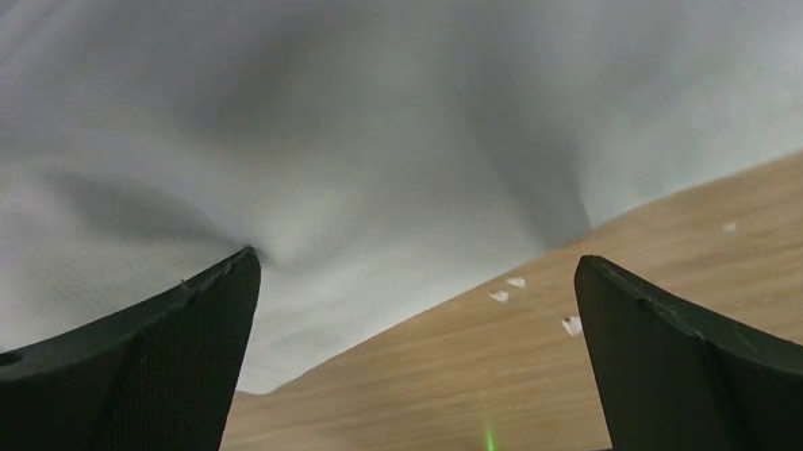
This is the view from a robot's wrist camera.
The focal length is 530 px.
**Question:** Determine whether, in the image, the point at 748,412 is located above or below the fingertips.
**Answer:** Below.

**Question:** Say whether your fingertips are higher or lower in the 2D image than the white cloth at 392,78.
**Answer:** Lower.

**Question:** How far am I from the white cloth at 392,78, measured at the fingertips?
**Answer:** About 6.0 cm.

